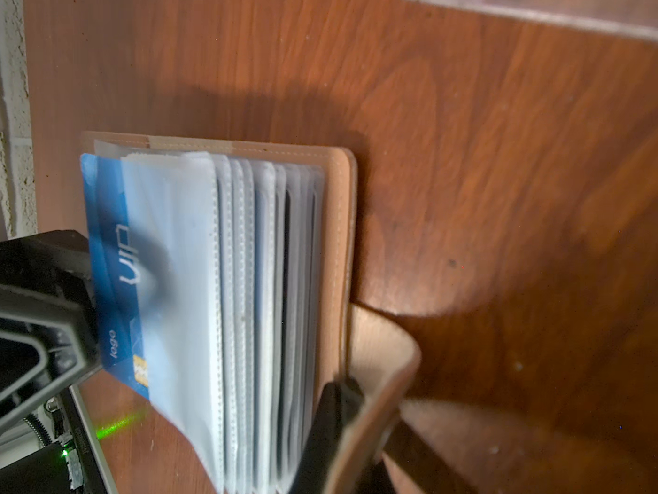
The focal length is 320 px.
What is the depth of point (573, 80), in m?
0.054
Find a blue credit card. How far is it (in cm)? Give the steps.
Location: (112, 252)
Edge pixels: (104, 158), (127, 385)
Span in the image = √((127 - 104)² + (385 - 158)²) = 228 px
Physical span ≈ 8.7 cm
Depth = focal length × physical span / span in the image = 320 × 8.7 / 228 = 12.2 cm
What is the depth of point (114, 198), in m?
0.115
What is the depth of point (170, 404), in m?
0.114
